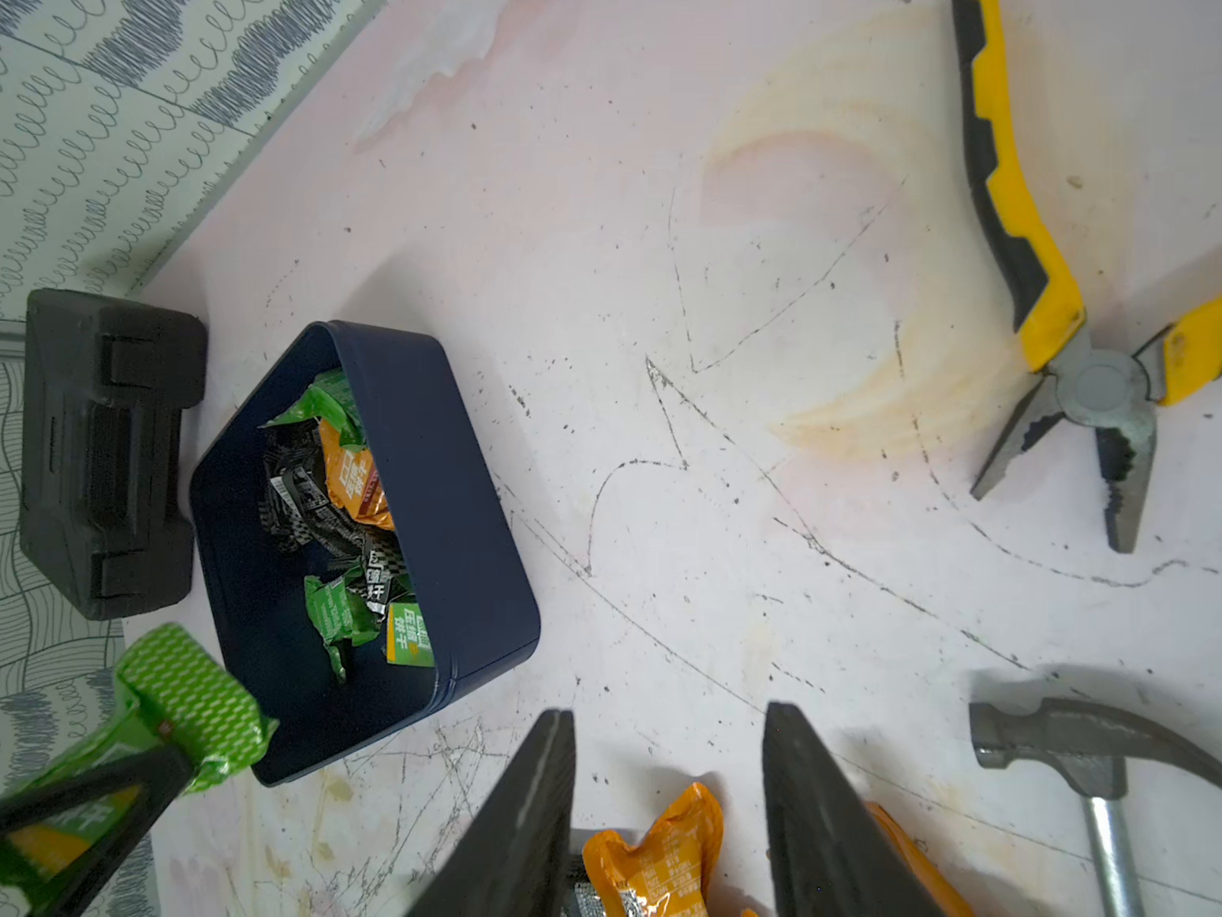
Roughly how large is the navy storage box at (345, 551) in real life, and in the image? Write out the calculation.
Actual size ≈ 20.9 cm
Edges: (277, 361), (408, 723)
Apparent size = √((408 − 277)² + (723 − 361)²) = 385 px
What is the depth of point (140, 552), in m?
0.423
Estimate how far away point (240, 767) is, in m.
0.217
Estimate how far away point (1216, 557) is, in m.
0.150
